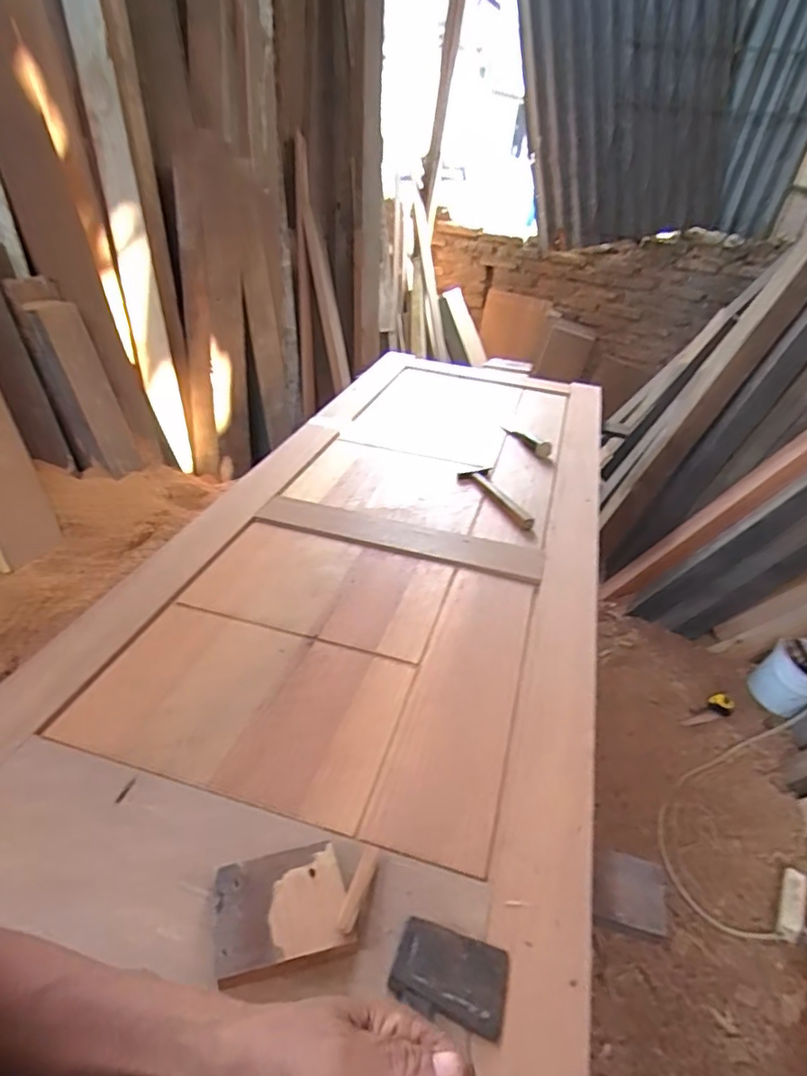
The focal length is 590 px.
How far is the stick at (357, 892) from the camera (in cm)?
62.3
